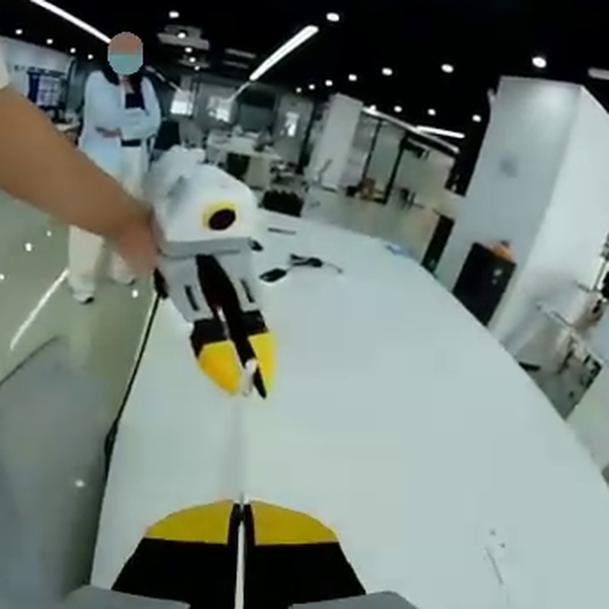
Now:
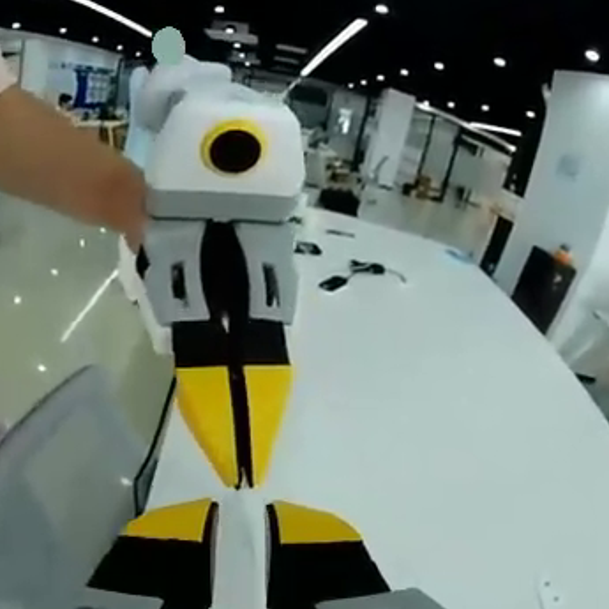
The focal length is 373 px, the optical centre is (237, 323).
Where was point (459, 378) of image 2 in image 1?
[395, 359]
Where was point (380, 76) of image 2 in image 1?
[328, 81]
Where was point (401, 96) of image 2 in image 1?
[348, 100]
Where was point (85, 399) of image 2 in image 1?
[55, 369]
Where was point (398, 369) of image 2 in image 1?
[335, 351]
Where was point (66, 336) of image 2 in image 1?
[18, 338]
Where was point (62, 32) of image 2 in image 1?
[18, 33]
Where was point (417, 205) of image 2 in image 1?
[361, 206]
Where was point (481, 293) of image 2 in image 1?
[418, 286]
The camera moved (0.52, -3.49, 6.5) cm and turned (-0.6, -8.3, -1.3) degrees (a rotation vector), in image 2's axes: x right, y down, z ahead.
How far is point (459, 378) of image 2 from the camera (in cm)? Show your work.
Match in image 1: (395, 359)
Lens distortion: too large to triangulate
Depth by eye: about 72.8 cm
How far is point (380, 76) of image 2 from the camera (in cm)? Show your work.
Match in image 1: (328, 81)
Lens distortion: too large to triangulate
Depth by eye: about 516.8 cm
